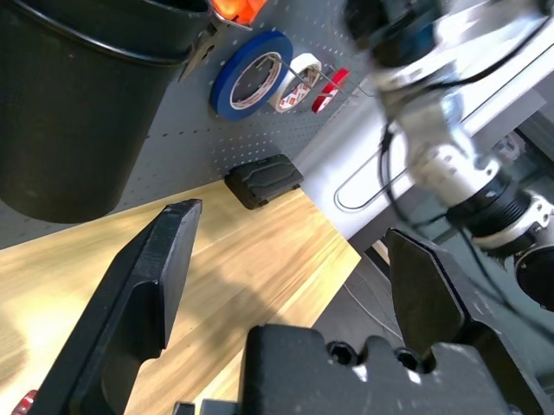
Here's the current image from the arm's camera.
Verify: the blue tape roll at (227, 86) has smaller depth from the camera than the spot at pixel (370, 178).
Yep
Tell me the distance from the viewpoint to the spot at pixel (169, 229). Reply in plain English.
9.6 centimeters from the camera.
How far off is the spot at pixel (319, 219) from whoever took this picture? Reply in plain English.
Depth: 74.9 centimeters.
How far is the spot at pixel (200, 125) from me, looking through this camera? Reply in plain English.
Its depth is about 42.7 centimeters.
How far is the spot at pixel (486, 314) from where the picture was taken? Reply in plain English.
Roughly 8.0 centimeters.
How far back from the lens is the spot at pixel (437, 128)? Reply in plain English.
Approximately 32.5 centimeters.
